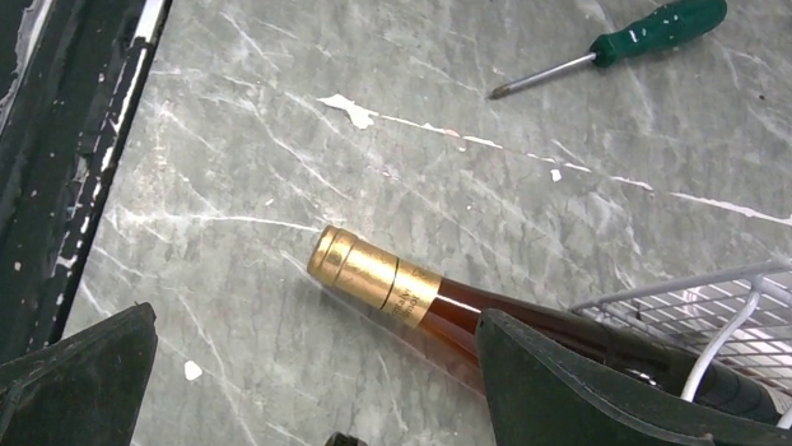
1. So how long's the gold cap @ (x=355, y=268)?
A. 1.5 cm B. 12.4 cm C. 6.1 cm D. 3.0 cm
C. 6.1 cm
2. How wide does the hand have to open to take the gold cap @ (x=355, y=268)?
2.6 cm
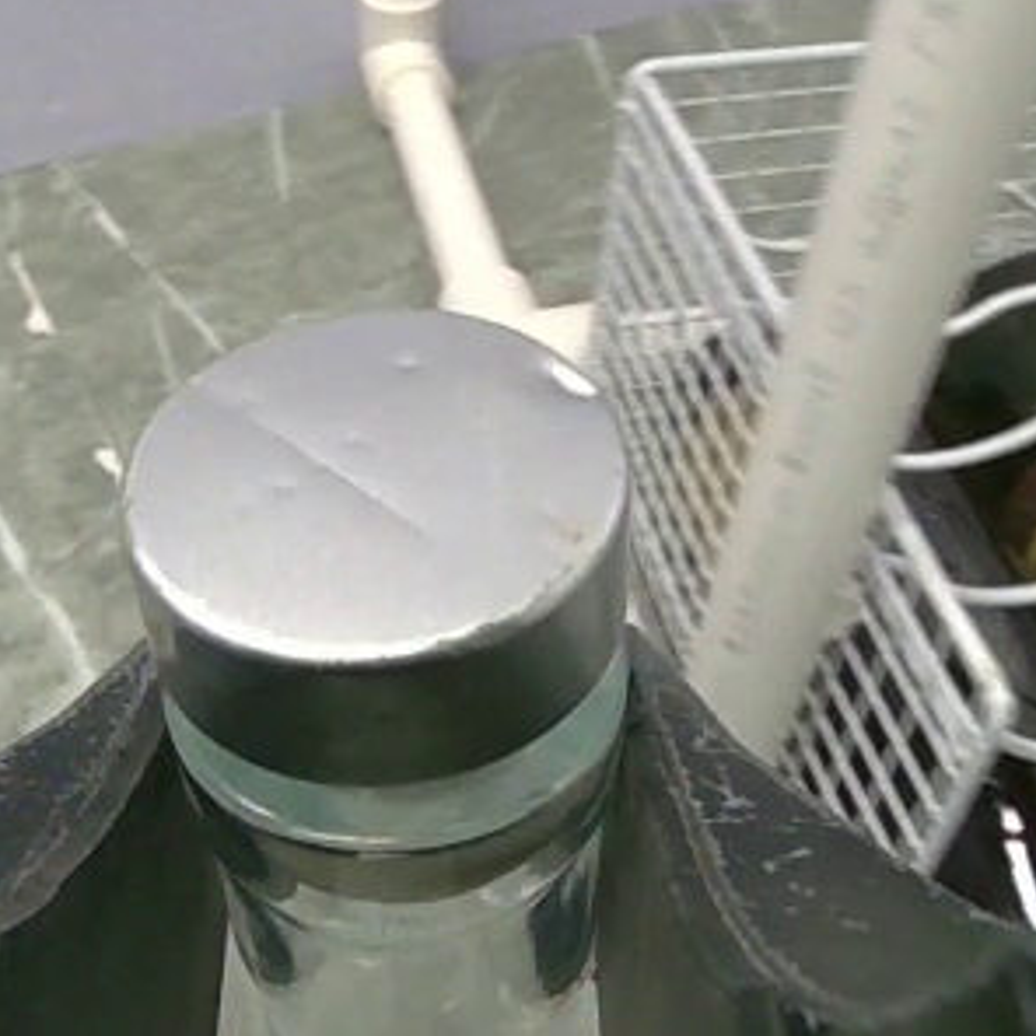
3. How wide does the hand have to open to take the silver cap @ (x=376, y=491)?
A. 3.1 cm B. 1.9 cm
A. 3.1 cm
